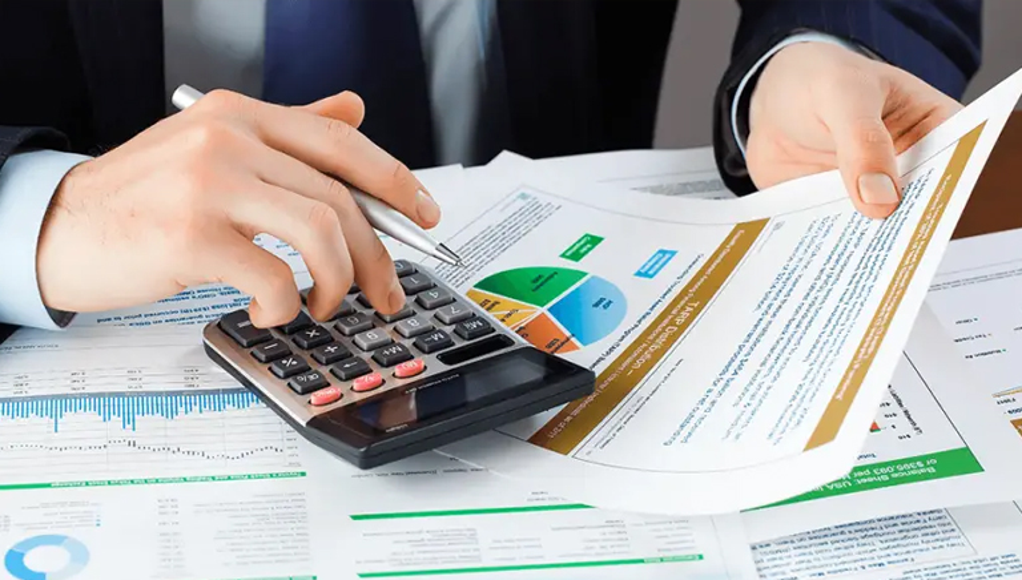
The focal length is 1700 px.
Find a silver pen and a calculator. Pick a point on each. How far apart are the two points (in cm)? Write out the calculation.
Silver pen: at (367, 205), depth ≈ 69.6 cm
Calculator: at (394, 371), depth ≈ 65.8 cm
Gap in the image plane ≈ 6.7 cm
Depth gap = 69.6 - 65.8 = 3.8 cm
Total distance = √(gap in the image plane² + depth gap²) = √(6.7² + 3.8²) = 7.7 cm
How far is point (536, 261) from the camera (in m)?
0.76
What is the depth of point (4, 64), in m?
0.92
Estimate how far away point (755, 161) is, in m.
0.84
